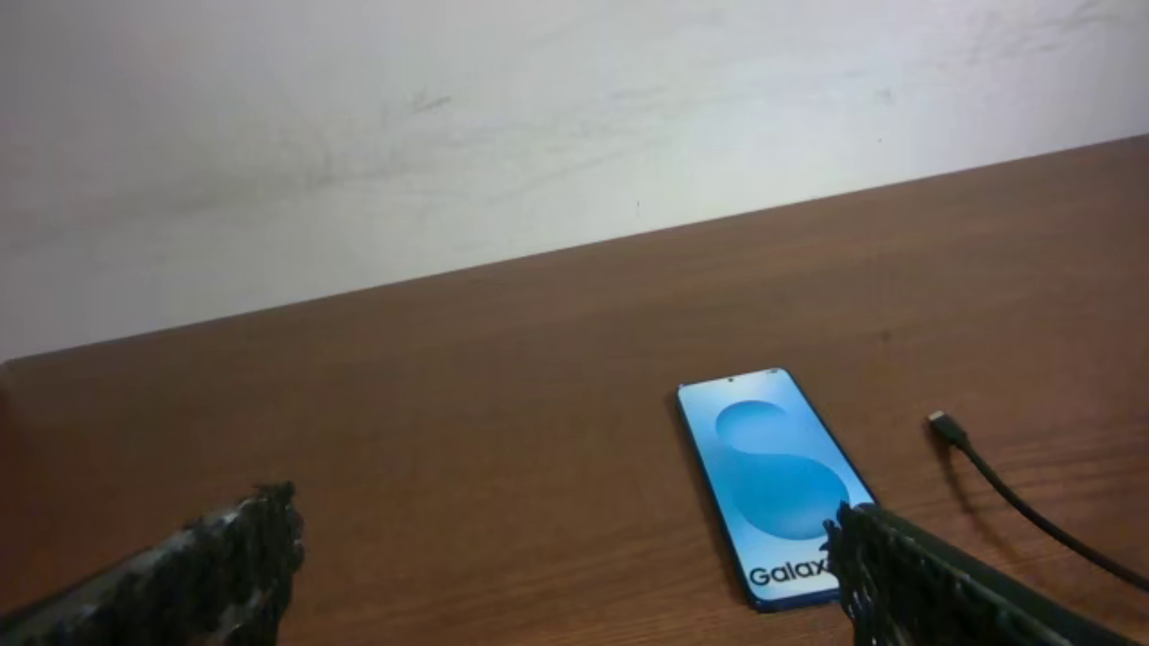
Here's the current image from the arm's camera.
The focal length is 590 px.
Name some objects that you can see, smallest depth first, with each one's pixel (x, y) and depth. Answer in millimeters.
1. blue smartphone: [774, 471]; 309 mm
2. black USB cable: [943, 424]; 322 mm

